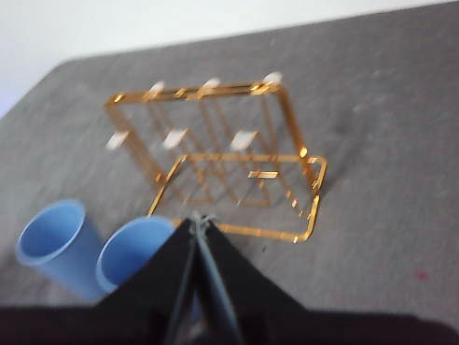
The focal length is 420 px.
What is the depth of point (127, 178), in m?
0.665
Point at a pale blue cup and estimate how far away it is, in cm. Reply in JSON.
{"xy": [134, 243], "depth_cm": 44.2}
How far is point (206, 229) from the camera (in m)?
0.121
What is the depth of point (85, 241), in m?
0.464
